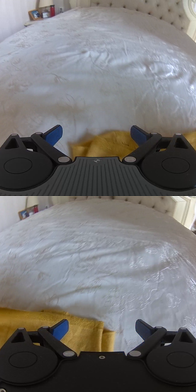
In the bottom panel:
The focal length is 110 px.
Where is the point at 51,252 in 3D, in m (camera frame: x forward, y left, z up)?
(0.333, 0.155, 0.139)

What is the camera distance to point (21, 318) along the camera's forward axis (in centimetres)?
18.3

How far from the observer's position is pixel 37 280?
0.812 feet

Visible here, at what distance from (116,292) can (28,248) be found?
0.390 metres

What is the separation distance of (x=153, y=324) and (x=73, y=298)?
0.160 m

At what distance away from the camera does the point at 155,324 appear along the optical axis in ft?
0.604

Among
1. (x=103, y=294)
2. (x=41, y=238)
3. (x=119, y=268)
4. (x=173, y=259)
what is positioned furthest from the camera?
(x=41, y=238)

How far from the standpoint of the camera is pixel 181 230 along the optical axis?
61.0cm

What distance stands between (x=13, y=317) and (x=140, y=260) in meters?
0.369

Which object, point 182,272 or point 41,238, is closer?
point 182,272

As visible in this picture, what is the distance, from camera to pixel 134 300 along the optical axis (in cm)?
21.9

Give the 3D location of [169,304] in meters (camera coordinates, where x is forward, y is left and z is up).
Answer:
(0.212, -0.158, -0.023)

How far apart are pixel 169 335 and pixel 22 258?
1.464ft

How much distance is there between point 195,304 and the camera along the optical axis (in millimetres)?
208

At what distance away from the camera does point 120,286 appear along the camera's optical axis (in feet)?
0.796

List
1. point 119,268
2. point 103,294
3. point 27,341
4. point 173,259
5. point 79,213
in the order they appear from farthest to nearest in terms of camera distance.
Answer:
point 79,213
point 173,259
point 119,268
point 103,294
point 27,341

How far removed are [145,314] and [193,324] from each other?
124 millimetres

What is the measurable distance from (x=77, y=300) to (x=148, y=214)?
998mm

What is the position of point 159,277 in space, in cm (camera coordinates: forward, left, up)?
(26.8, -16.4, 4.5)

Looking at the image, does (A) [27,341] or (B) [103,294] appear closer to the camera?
(A) [27,341]

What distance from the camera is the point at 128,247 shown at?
0.366m

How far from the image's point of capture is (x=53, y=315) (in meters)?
0.183

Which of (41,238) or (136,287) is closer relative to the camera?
(136,287)
